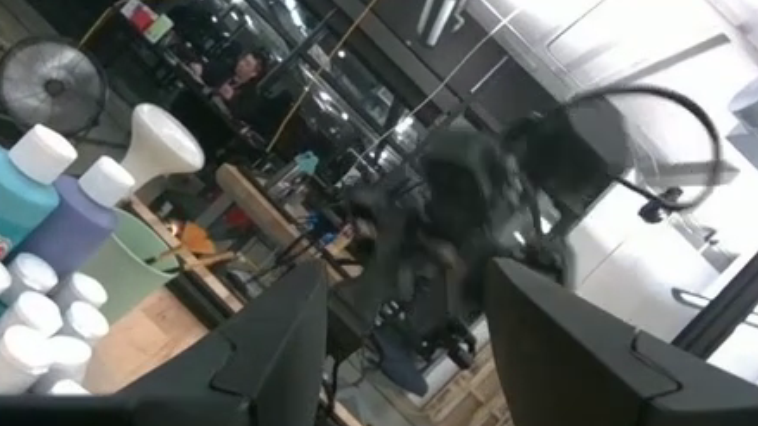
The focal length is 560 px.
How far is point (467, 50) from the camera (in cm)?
462.0
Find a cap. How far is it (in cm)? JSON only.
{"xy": [40, 154], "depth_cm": 30.2}
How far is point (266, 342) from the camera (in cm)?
6.9
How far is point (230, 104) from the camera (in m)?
4.426
